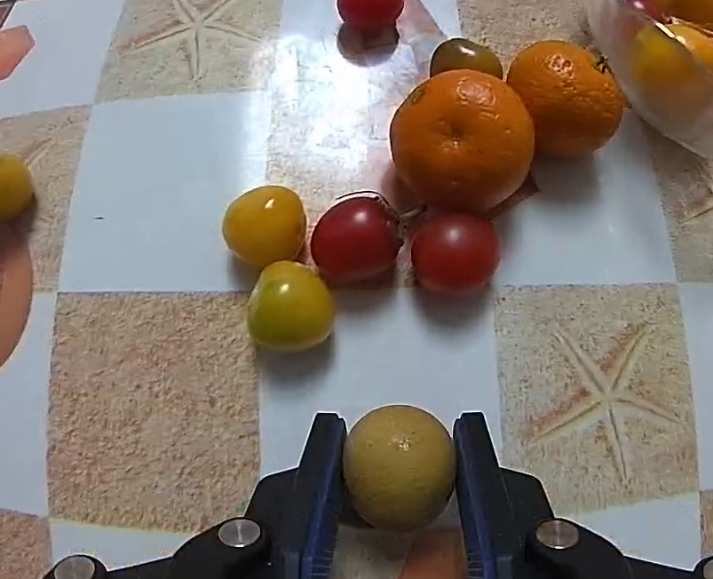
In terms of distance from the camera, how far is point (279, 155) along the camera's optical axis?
160mm

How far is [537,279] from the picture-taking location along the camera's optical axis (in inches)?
5.94

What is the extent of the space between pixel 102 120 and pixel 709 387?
21.3 cm

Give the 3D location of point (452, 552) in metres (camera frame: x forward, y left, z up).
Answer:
(0.129, -0.024, -0.069)

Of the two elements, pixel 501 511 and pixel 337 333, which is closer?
pixel 501 511

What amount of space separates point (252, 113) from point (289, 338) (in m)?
0.077

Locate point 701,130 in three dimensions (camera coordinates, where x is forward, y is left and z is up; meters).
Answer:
(0.135, -0.102, 0.048)

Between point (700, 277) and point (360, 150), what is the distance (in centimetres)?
11.6

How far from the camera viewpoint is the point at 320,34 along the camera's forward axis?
0.174 meters

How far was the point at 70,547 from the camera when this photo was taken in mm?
127

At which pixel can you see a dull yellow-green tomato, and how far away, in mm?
(400,467), 105 mm

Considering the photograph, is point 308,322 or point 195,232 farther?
point 195,232

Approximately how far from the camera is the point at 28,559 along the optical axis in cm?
12.5

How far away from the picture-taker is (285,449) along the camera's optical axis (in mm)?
137

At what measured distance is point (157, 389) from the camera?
0.461 ft

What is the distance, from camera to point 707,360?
0.473 feet
